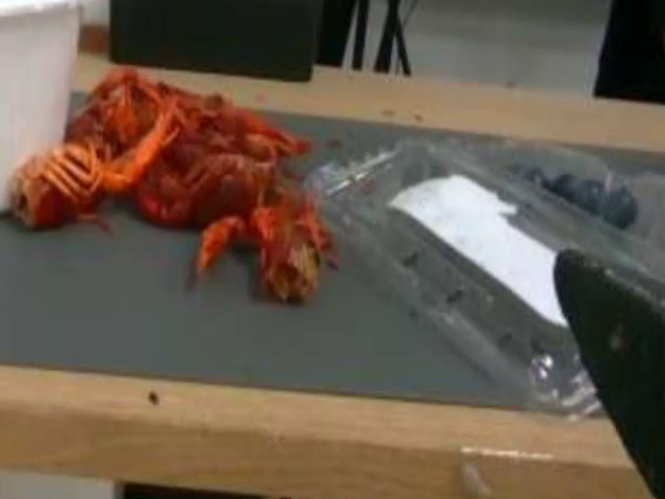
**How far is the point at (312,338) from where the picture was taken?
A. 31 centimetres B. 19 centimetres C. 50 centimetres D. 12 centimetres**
A

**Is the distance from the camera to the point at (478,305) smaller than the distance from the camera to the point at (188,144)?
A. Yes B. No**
A

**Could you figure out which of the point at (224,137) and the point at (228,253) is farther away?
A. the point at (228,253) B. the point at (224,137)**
B

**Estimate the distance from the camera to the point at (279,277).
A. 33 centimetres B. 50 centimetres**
A

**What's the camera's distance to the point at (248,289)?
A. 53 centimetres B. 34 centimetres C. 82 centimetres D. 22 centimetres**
B

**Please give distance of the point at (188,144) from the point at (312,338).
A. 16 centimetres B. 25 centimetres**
A

